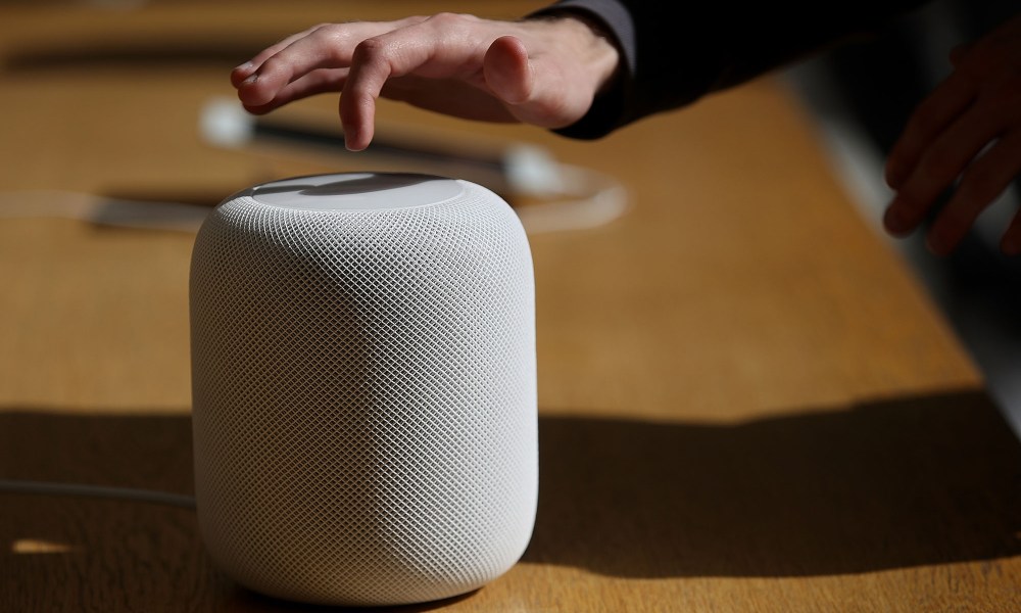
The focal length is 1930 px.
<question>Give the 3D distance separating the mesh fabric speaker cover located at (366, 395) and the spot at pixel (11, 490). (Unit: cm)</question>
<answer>Roughly 24.2cm.</answer>
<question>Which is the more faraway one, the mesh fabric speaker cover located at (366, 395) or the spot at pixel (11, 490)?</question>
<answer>My answer is the spot at pixel (11, 490).</answer>
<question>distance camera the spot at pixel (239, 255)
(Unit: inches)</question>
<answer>The spot at pixel (239, 255) sits about 30.6in away.</answer>
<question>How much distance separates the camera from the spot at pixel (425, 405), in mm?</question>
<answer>Looks like 785mm.</answer>
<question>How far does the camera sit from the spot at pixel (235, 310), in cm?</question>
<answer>The camera is 78.0cm from the spot at pixel (235, 310).</answer>
